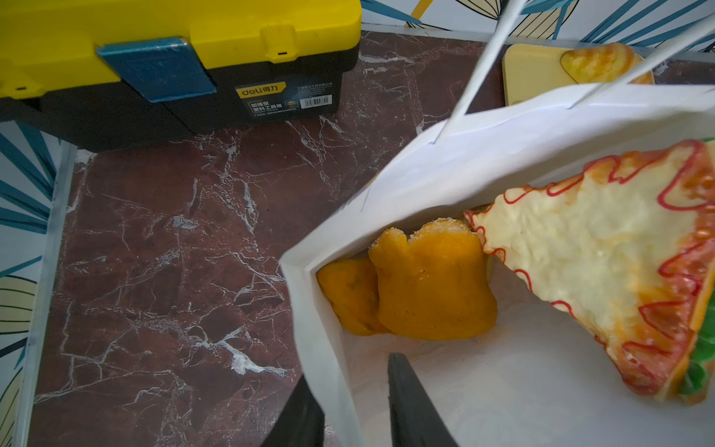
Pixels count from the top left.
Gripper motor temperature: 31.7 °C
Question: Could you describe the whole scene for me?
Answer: An open white bag with handles holds a triangular sandwich-like item and some orange-yellow bread-like pieces. It sits on a dark reddish-brown surface, with a yellow-and-black toolbox at the upper left and a small yellow tray holding a pastry-like item at the upper right. Dark gripper fingers show at the bottom edge.

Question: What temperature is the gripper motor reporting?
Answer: 31.7 °C

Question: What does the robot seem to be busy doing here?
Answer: It seems to be putting bread-like food items into a white bag, or taking them out.

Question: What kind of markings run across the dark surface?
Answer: It has pale, branching veins like marble.

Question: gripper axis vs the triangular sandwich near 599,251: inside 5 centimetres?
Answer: nope

